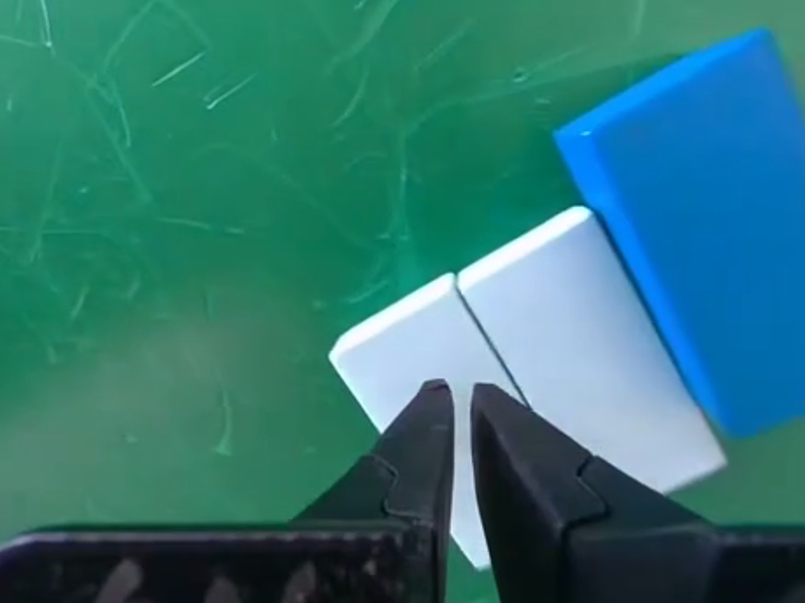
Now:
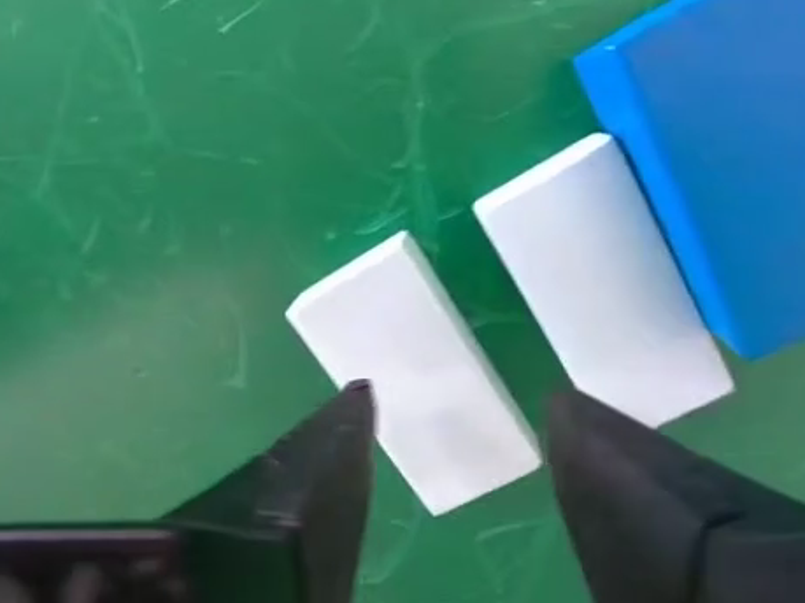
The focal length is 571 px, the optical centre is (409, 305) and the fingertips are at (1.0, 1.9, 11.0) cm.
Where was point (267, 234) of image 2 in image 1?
[255, 301]
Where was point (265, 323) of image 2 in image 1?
[252, 390]
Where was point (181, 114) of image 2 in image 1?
[169, 185]
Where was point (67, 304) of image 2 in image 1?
[56, 365]
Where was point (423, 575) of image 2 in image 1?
out of view
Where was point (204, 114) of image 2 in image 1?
[192, 186]
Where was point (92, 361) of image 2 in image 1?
[80, 423]
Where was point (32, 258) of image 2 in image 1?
[22, 321]
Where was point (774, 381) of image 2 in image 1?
[770, 457]
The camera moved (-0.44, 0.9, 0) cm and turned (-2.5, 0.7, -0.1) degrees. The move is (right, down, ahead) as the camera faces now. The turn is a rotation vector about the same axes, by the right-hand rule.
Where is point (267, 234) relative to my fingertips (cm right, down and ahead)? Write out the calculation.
In image 1: (255, 301)
Lens distortion: small
With the camera's turn undone = (255, 301) rotated by (2.5, -0.7, 0.1) degrees = (247, 276)
Parallax in y = 276 − 234 = 42 px
Pixels from centre = 276 − 305 = -29 px
Depth = (focal length × move down − pixels from centre × move ahead) ÷ parallax = (571 × 0.9 − (-29) × 0) ÷ 42 = (513.9 − 0) ÷ 42 = 513.9 ÷ 42 = 12.2 cm
Right of the camera = (x − centre x) × depth ÷ focal length = (267 − 409) × 12.2 ÷ 571 = -3.0 cm
Down from the camera = (y − centre y) × depth ÷ focal length = (234 − 305) × 12.2 ÷ 571 = -1.5 cm
From the fingertips = (right, down, depth) − fingertips = (-3.0, -1.5, 12.2) − (1.0, 1.9, 11.0) = (-4.0, -3.4, 1.2) cm
Between the fingers? no
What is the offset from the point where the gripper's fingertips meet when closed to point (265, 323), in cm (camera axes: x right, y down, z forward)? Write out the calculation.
In image 1: (252, 390)
Lens distortion: small
With the camera's turn undone = (252, 390) rotated by (2.5, -0.7, 0.1) degrees = (245, 365)
Parallax in y = 365 − 323 = 42 px
Pixels from centre = 365 − 305 = 60 px
Depth = (focal length × move down − pixels from centre × move ahead) ÷ parallax = (571 × 0.9 − 60 × 0) ÷ 42 = (513.9 − 0) ÷ 42 = 513.9 ÷ 42 = 12.2 cm
Right of the camera = (x − centre x) × depth ÷ focal length = (265 − 409) × 12.2 ÷ 571 = -3.1 cm
Down from the camera = (y − centre y) × depth ÷ focal length = (323 − 305) × 12.2 ÷ 571 = 0.4 cm
From the fingertips = (right, down, depth) − fingertips = (-3.1, 0.4, 12.2) − (1.0, 1.9, 11.0) = (-4.1, -1.5, 1.2) cm
Between the fingers? no
